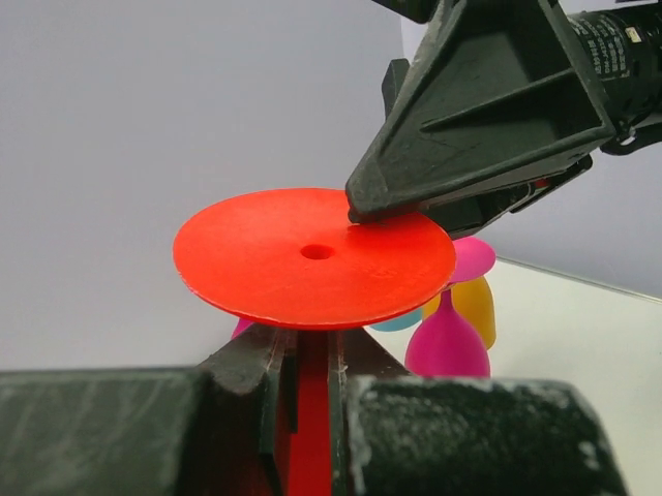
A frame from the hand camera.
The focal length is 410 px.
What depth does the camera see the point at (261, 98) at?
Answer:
70.4 cm
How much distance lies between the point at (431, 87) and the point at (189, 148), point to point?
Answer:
59.2 cm
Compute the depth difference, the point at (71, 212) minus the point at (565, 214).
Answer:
-24.5 cm
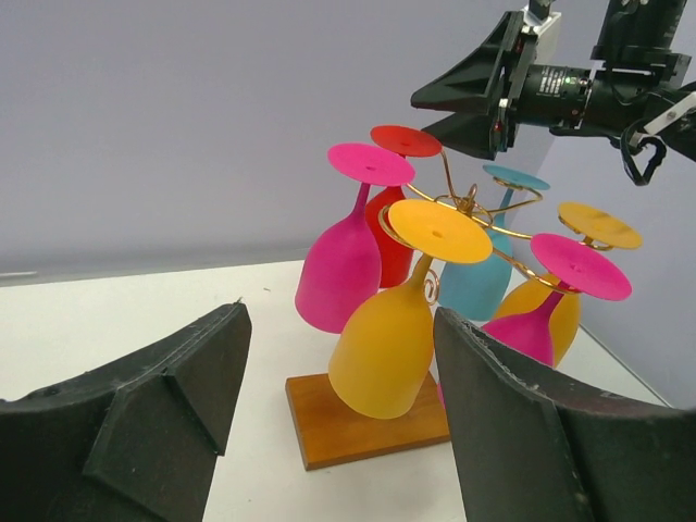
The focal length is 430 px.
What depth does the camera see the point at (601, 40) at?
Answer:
35.9 cm
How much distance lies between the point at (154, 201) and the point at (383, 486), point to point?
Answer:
52.5 cm
